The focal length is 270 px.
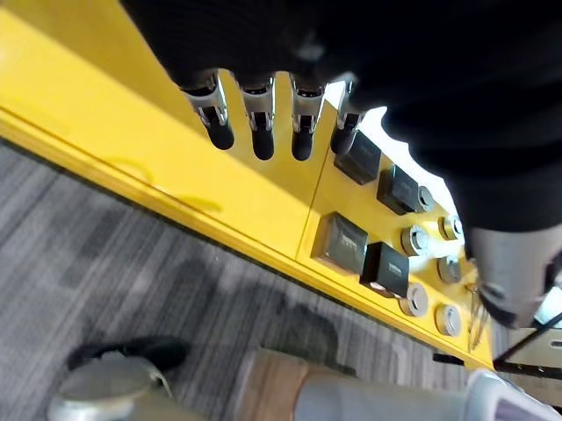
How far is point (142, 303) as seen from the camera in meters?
0.518

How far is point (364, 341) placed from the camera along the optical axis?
808 mm

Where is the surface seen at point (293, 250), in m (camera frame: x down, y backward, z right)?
(0.047, -0.502, 0.014)

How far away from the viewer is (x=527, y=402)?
0.986ft

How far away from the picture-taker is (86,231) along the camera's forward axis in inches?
19.44

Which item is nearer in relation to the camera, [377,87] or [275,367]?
[377,87]

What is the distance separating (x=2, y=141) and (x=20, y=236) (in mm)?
161

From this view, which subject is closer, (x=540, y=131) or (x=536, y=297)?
(x=540, y=131)

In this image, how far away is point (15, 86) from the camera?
1.055 feet

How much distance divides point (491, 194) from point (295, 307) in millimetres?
634

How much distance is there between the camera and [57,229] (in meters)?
0.471

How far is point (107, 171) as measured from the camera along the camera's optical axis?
0.372 metres

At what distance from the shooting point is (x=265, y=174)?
0.498m

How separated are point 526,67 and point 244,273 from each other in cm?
61.4

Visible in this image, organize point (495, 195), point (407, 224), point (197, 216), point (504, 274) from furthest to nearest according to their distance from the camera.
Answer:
point (407, 224), point (197, 216), point (504, 274), point (495, 195)

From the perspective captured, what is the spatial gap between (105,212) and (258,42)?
1.848 ft

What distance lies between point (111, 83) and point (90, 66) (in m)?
0.033

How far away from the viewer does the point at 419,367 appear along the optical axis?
915 millimetres

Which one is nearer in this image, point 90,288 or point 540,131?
point 540,131

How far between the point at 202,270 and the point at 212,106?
1.636ft

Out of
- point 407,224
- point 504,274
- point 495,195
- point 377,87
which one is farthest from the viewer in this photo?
point 407,224

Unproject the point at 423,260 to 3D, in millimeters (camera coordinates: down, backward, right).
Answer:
(95, -717, 360)

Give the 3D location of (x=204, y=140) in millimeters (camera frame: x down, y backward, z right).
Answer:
(-136, -442, -132)
